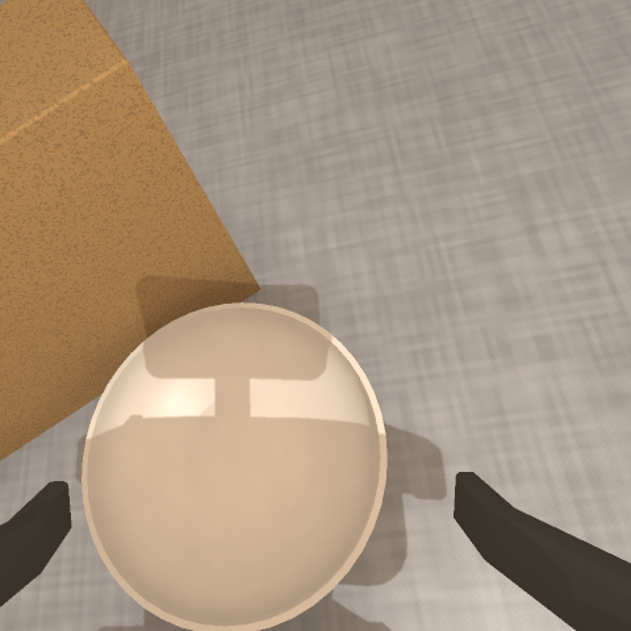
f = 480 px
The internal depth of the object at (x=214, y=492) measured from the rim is 1.3 inches.
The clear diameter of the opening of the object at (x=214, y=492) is 5.3 inches.
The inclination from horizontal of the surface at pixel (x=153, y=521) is 30°.
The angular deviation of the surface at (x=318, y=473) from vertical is 69°.
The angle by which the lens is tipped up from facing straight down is 24°.
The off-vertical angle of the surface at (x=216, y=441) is 90°.
